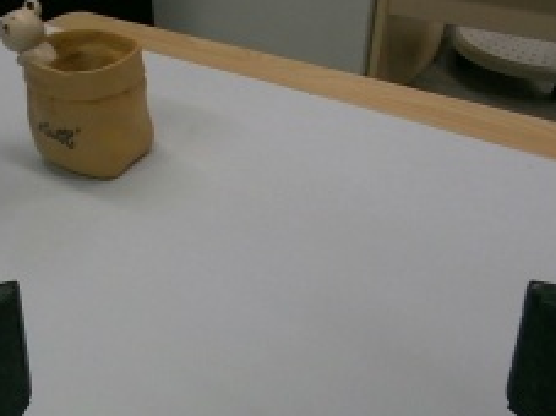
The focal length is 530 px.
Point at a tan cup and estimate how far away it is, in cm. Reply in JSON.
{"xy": [91, 130], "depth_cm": 33.6}
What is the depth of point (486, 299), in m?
0.269
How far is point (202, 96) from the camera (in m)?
0.445
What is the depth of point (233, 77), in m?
0.468
